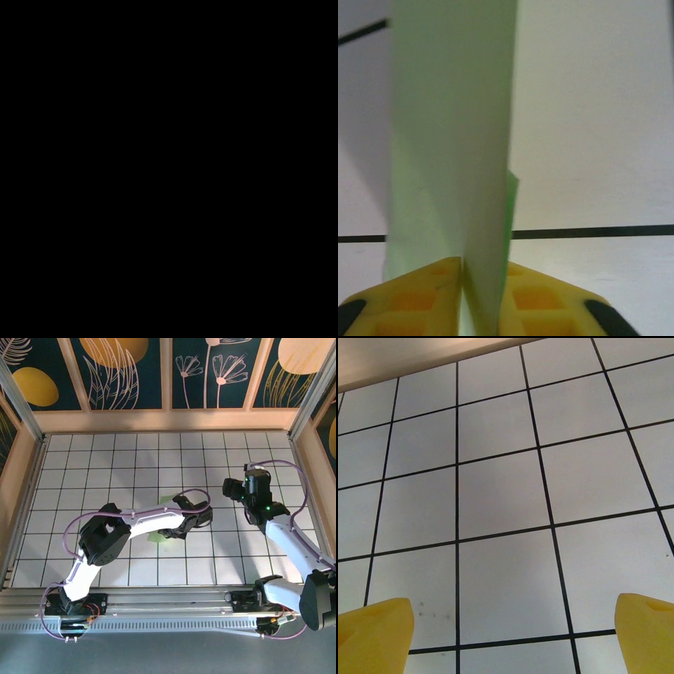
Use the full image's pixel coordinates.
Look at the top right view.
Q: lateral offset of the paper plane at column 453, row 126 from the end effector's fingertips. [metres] left by 0.008
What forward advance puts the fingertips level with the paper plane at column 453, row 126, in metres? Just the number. 0.045
